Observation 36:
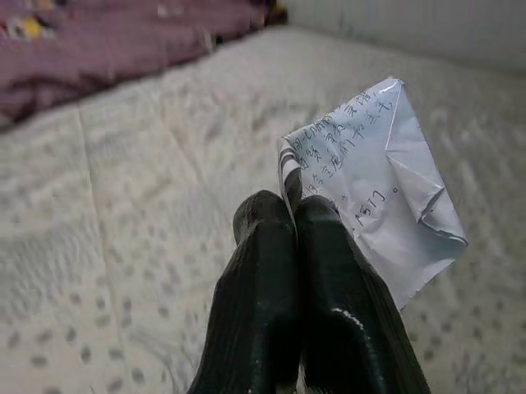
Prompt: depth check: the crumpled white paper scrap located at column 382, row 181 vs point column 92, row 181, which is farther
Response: point column 92, row 181

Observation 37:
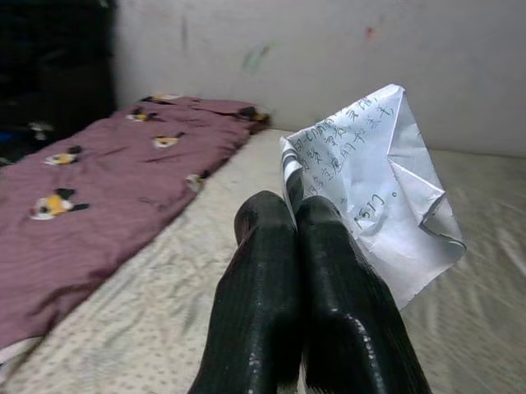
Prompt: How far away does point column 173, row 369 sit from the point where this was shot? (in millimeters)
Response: about 478 mm

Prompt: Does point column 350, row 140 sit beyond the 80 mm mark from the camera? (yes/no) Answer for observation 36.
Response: yes

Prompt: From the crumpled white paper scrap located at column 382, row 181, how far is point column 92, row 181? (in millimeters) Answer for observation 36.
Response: about 294 mm

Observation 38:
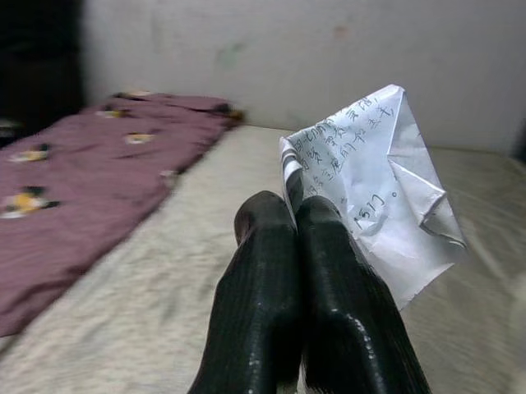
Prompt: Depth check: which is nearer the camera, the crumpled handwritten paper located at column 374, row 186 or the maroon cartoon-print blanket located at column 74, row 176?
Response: the crumpled handwritten paper

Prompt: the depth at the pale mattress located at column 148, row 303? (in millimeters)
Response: about 572 mm

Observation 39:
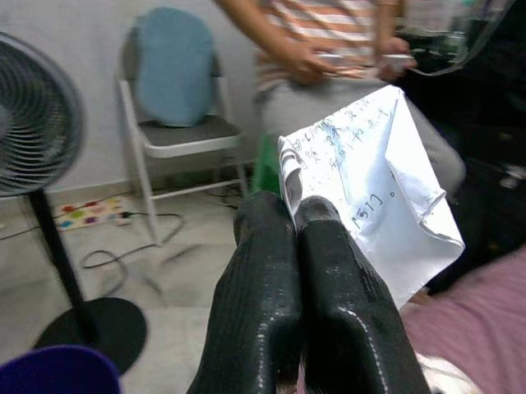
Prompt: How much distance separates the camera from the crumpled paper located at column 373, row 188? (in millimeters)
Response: about 115 mm

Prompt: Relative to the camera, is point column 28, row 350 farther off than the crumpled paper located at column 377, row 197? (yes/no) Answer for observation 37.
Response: yes

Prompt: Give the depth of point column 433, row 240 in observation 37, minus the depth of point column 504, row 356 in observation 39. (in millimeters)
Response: -325 mm

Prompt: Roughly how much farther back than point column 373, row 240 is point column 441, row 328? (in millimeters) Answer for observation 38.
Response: about 436 mm

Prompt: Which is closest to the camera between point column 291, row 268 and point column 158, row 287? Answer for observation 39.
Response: point column 291, row 268

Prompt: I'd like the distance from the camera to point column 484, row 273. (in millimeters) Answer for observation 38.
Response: about 679 mm

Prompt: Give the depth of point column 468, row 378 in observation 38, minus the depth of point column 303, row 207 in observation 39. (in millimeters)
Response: 386 mm

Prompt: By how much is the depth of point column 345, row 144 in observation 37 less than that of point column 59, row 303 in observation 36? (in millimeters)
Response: 86 mm

